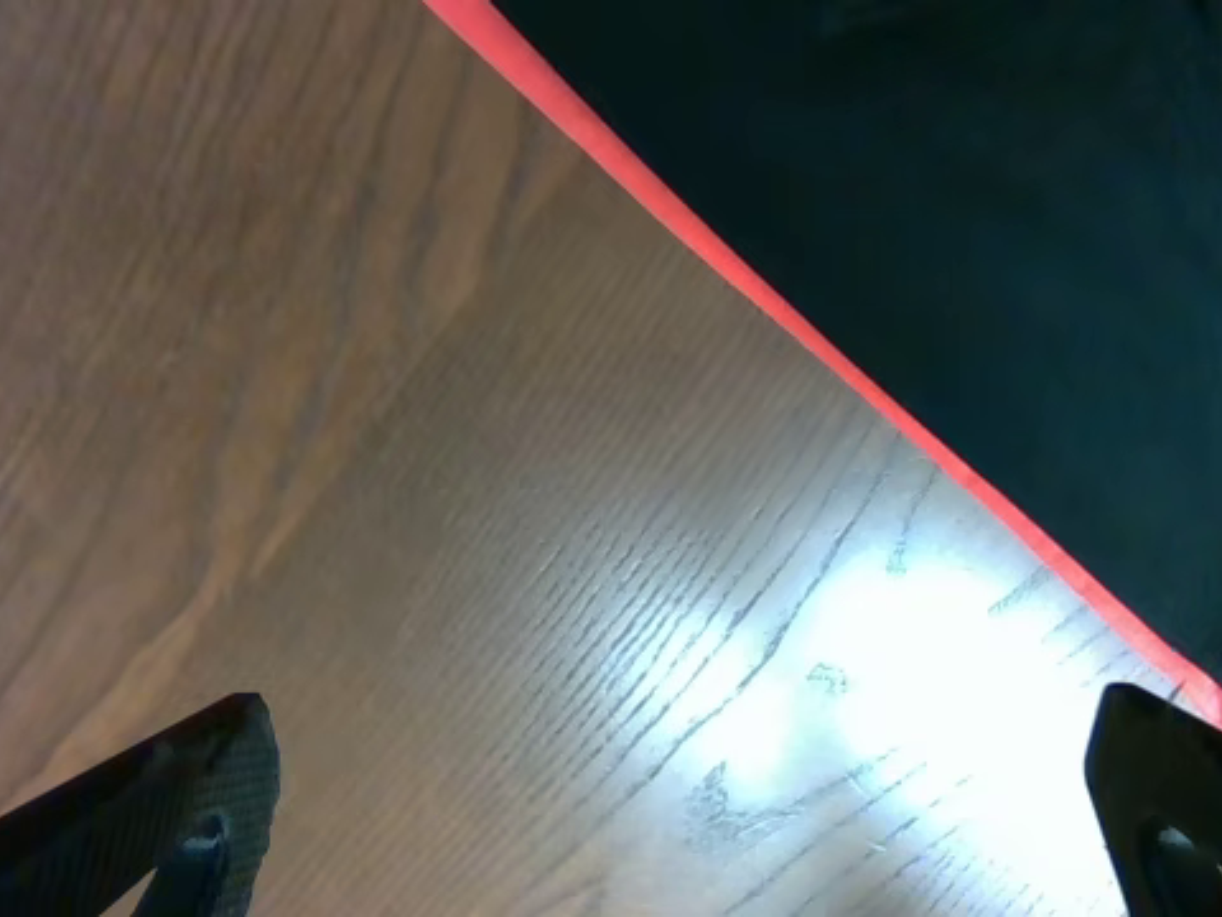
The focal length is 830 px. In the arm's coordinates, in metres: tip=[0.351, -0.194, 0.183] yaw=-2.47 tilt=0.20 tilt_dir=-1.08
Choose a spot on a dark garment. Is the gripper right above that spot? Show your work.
Dark garment: at (1121, 212)
Where the gripper would land: (657, 428)
Error right in the picture ≈ 0.147 m
Error up in the picture ≈ 0.072 m
Picture right, in the arm's axes = (cos(yaw), sin(yaw)) = (cos(-2.47), sin(-2.47)) = (-0.783, -0.622)
Picture up, in the arm's axes = (-sin(yaw), cos(yaw)) = (0.622, -0.783)
Move = error right × picture right + error up × picture up = 0.147 × (-0.783, -0.622) + 0.072 × (0.622, -0.783) = (-0.070, -0.148) m
Goal = tip + move = (0.351, -0.194) + (-0.070, -0.148) = (0.281, -0.342) m
Distance to move = √((-0.070)² + (-0.148)²) = 0.164 m
Lined up (within 0.02 m)? 0.164 ≥ 0.02, so no
